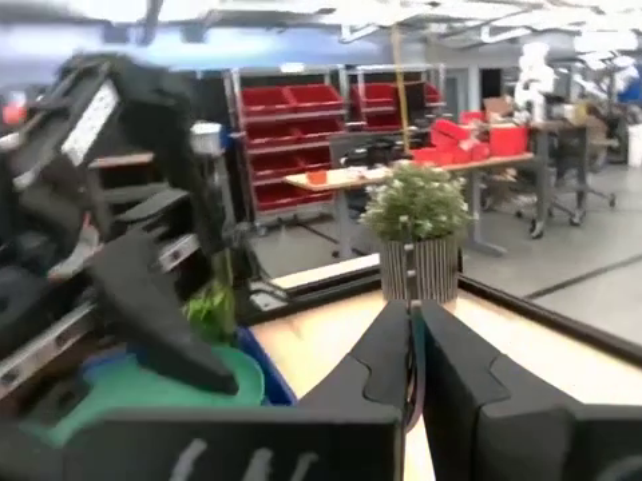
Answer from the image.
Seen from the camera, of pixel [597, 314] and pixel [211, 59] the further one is pixel [211, 59].
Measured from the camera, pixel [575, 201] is three hundred seventy-eight centimetres away.
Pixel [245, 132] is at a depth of four hundred twenty-nine centimetres.
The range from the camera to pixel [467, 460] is six centimetres.
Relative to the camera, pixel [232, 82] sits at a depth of four hundred twenty-five centimetres.
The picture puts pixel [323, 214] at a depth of four hundred seventy-eight centimetres.
